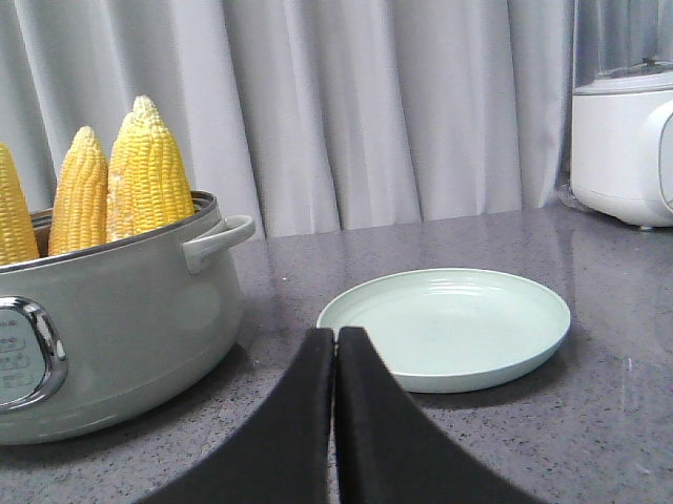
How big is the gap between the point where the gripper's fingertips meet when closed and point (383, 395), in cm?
3.5

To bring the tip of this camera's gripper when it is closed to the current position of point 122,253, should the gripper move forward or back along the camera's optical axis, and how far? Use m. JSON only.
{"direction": "forward", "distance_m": 0.223}

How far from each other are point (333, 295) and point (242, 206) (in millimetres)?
321

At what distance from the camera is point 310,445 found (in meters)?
0.071

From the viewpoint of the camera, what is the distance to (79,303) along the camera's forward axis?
0.331 metres

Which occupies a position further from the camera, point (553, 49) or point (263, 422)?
point (553, 49)

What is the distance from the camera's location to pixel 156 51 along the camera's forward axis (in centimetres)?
78.6

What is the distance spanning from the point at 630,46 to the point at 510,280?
429 millimetres

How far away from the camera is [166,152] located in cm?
44.4

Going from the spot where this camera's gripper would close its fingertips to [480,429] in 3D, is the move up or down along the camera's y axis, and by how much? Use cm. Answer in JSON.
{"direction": "down", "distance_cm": 9.1}

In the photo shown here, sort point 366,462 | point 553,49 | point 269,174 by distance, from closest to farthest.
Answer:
point 366,462 → point 553,49 → point 269,174

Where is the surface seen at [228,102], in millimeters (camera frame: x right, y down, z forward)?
(-161, -202, 783)

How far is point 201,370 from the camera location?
15.59 inches

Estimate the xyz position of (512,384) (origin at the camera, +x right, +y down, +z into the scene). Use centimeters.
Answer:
(12.3, 10.4, 36.6)

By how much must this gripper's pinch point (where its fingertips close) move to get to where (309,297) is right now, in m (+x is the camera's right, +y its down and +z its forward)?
(-0.029, 0.038, 0.457)

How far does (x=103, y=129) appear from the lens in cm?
83.0

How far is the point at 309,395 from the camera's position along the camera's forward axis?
0.086m

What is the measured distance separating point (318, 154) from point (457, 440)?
1.816ft

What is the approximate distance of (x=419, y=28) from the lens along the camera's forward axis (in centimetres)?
74.9

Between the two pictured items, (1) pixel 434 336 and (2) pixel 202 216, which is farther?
(1) pixel 434 336

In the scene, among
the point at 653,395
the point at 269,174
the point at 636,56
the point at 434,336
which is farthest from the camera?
the point at 269,174

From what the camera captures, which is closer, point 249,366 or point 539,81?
point 249,366

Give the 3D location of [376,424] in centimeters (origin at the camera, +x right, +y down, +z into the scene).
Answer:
(0.6, 2.8, 7.7)

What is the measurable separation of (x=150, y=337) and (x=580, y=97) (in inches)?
24.08

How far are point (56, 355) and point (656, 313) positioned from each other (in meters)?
0.458

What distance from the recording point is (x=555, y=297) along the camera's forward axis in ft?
1.389

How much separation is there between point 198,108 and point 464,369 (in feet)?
1.929
